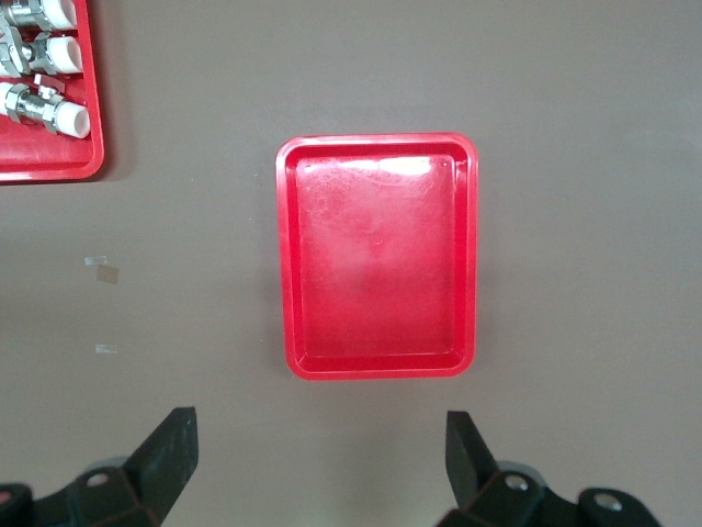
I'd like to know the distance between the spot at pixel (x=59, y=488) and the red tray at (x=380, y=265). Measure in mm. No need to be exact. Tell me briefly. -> 606 millimetres
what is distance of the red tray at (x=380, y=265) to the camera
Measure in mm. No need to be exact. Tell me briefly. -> Close to 601 millimetres.
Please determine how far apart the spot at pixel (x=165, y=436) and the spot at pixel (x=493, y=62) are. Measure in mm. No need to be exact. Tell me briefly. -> Estimated: 592 millimetres.
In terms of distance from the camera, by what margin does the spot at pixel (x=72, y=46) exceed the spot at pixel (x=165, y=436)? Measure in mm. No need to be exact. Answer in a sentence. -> The spot at pixel (x=72, y=46) sits 392 millimetres further back.
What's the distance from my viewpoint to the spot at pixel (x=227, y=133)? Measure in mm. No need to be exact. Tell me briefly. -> Close to 574 millimetres.
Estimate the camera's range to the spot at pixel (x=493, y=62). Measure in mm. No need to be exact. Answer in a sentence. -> Its depth is about 561 millimetres.
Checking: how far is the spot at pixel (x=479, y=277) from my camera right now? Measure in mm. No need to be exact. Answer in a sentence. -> It's 605 millimetres away.
